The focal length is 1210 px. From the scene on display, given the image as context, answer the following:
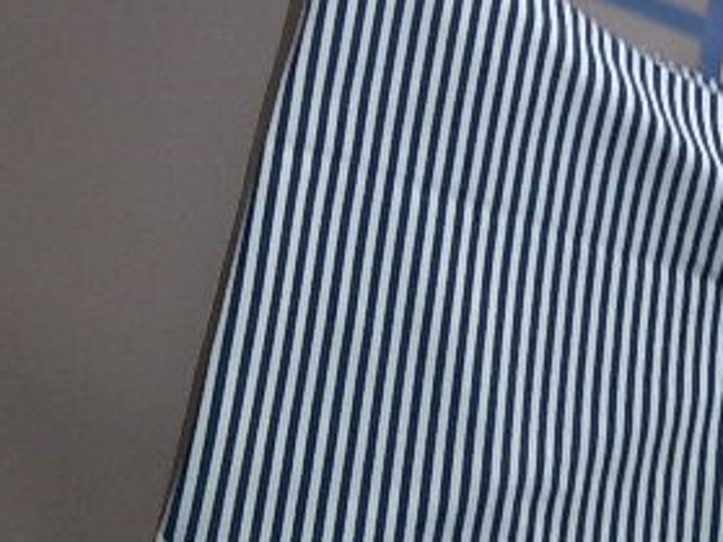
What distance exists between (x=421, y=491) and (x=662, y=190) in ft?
0.440

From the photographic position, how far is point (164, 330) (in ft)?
1.226

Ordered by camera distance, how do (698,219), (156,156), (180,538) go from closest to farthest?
(180,538) < (156,156) < (698,219)

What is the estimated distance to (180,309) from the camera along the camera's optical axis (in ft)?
1.234

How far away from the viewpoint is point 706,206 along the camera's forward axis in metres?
0.412

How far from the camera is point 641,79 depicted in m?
0.425

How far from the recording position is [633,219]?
0.411 metres

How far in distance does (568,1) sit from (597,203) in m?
0.078

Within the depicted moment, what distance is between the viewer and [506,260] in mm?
400

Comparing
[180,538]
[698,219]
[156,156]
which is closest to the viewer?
[180,538]

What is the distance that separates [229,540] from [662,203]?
7.21 inches

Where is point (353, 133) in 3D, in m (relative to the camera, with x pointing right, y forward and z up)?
(-0.002, 0.399, 0.044)

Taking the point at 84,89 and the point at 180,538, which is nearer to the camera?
the point at 180,538

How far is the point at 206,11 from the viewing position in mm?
401

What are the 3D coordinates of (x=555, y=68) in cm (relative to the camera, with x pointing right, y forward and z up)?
(6.6, 41.1, 6.9)

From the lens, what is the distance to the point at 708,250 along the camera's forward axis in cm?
41.4

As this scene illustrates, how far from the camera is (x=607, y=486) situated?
38.8 cm

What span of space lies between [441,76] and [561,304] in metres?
0.086

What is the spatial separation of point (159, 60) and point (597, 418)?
0.180 meters

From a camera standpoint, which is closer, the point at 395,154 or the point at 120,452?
the point at 120,452

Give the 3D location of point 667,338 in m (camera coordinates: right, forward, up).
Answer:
(0.105, 0.407, -0.023)

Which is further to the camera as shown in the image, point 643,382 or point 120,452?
point 643,382

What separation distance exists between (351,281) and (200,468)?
0.074 metres
